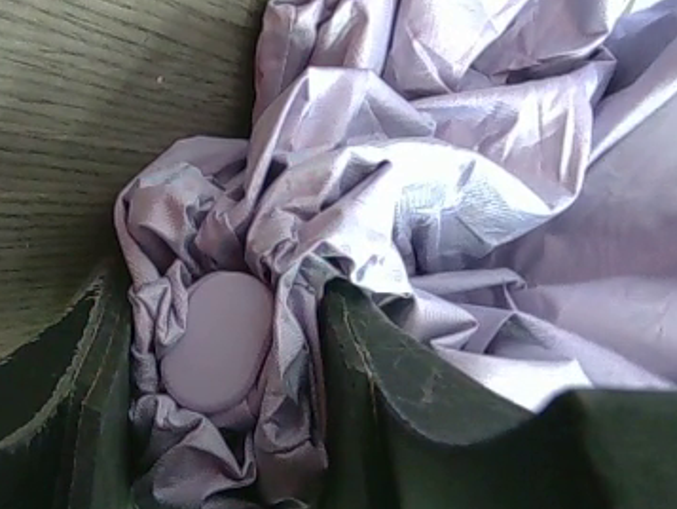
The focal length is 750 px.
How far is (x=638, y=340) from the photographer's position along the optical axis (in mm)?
171

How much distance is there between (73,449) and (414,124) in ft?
0.340

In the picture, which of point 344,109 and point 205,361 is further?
point 344,109

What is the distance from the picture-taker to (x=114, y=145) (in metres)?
0.137

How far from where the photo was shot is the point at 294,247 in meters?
0.122

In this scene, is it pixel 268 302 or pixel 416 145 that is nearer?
pixel 268 302

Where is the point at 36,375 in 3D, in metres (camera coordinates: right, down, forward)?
(-0.037, 0.015, 0.089)

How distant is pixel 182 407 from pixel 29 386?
37mm

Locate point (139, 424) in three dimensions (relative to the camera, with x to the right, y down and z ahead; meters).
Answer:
(-0.032, 0.027, 0.117)

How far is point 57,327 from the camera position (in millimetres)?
107

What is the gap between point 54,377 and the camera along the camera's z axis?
88mm

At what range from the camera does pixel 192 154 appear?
0.494 feet

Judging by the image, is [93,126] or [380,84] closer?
[93,126]

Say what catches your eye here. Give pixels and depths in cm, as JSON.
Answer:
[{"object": "round lavender cap", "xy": [219, 335], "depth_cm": 12.1}]

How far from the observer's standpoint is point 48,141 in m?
0.121

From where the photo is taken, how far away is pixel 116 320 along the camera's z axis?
0.111m

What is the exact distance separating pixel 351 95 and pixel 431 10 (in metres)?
0.034
